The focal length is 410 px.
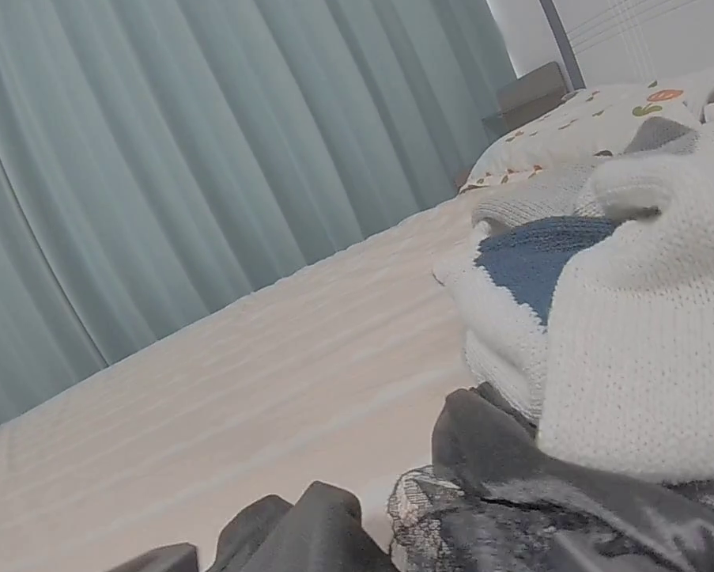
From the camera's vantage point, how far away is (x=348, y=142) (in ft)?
4.324

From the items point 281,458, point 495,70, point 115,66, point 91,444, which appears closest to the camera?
point 281,458

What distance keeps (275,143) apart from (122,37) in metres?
0.635

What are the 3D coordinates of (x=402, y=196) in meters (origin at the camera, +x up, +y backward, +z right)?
(0.301, -1.370, 0.150)

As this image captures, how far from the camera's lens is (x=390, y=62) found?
1.298 meters

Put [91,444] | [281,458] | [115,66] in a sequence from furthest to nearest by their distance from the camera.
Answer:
[115,66] > [91,444] > [281,458]

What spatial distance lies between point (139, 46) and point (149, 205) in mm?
527

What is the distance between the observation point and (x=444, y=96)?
134.7 centimetres

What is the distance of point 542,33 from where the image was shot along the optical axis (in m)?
1.100

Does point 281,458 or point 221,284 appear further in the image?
point 221,284

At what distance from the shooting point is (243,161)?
127.8 centimetres

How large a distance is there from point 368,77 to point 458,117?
1.098 ft

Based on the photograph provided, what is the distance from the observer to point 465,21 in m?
1.307

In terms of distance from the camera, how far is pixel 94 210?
4.027 feet

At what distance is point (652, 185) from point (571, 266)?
35mm

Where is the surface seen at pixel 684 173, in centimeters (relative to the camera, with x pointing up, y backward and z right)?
(3.3, -9.2, 8.7)

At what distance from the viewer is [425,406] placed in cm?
21.9

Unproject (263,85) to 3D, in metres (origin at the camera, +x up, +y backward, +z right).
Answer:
(0.645, -1.246, -0.295)

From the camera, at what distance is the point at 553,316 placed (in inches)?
4.24

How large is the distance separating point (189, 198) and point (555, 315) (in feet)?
4.395

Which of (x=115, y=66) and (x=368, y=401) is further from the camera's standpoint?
(x=115, y=66)

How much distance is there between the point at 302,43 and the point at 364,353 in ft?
4.115
